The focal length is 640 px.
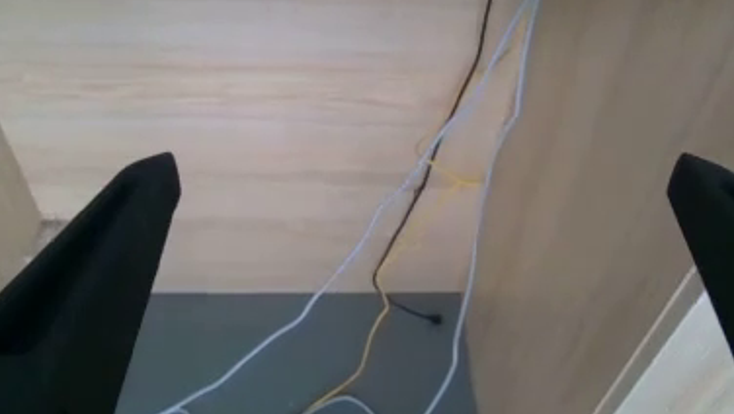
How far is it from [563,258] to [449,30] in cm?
33.2

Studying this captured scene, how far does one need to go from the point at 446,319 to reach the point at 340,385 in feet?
0.762

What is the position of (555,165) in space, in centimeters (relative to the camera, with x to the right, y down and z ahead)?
(22.0, -4.7, 74.6)

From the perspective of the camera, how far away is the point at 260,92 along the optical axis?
91.5 cm

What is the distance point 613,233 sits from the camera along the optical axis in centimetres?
60.2

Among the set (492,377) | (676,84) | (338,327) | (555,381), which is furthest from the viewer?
(338,327)

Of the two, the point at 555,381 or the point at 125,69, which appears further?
the point at 125,69

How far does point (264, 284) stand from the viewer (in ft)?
4.032

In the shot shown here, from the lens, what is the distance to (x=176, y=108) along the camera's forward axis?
36.82 inches

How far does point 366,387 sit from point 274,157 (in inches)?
17.15

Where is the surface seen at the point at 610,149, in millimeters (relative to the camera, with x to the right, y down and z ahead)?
(232, -54, 609)

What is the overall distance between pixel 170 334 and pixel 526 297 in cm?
66.0

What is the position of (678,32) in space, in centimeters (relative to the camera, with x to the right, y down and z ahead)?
(24.5, -13.7, 49.8)

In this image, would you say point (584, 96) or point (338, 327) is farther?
point (338, 327)

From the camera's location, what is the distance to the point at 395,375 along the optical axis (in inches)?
44.83

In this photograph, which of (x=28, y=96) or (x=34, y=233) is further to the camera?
(x=34, y=233)

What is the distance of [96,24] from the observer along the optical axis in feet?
2.740

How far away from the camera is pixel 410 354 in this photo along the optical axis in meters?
1.161

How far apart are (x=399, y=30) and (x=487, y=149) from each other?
24.9 cm

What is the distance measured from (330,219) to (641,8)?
65.6cm

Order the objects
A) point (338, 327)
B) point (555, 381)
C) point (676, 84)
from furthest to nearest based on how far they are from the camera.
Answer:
1. point (338, 327)
2. point (555, 381)
3. point (676, 84)

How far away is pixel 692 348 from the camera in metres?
0.515

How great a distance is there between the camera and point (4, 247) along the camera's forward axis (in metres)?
0.964
